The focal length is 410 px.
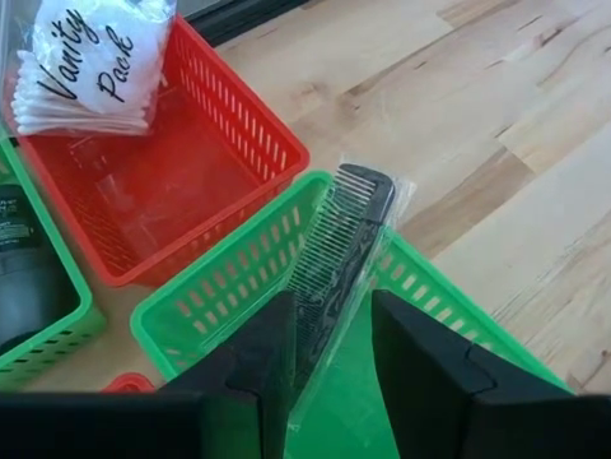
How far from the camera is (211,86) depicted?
0.822 ft

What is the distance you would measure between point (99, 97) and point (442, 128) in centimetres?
21.8

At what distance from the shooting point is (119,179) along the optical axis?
26.3cm

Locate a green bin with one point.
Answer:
(210, 300)

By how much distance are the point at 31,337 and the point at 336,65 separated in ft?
0.860

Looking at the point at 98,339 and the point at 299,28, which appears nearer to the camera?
the point at 98,339

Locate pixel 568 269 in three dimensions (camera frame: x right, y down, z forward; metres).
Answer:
(0.156, 0.024, 0.244)

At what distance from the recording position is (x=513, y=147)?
283 millimetres

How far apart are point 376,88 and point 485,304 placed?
16.9cm

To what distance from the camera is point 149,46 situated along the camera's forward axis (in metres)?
0.232

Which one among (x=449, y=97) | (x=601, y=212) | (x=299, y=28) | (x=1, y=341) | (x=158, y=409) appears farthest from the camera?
(x=299, y=28)

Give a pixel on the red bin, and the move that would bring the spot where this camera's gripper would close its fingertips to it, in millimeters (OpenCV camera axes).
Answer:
(185,166), offset (-88, -61, 159)

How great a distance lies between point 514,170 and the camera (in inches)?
10.80

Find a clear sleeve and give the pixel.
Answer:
(330, 249)

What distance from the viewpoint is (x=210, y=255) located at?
182 mm

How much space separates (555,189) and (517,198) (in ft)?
0.090

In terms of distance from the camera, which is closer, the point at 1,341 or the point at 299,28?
the point at 1,341

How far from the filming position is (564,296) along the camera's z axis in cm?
23.7

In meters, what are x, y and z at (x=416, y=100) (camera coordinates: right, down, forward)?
(0.081, -0.094, 0.300)

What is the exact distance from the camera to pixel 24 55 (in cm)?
19.6
